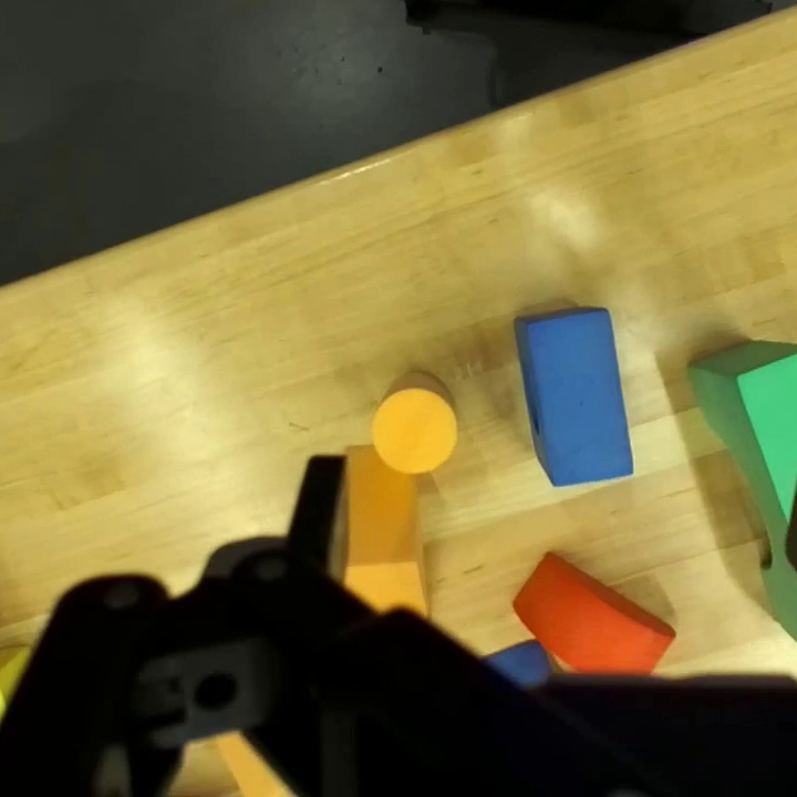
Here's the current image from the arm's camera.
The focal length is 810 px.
- the blue block seen at column 562, row 339 z distance from camera: 13.7 in.
- object length the blue block seen at column 562, row 339: 3.0 in.
- point-to-point distance the blue block seen at column 562, row 339–the orange block seen at column 592, row 627: 5.9 in.
- the blue block seen at column 562, row 339 width: 1.6 in.
- the orange block seen at column 592, row 627 distance from lens: 15.7 in.
- width (the yellow block seen at column 415, row 418): 1.6 in.
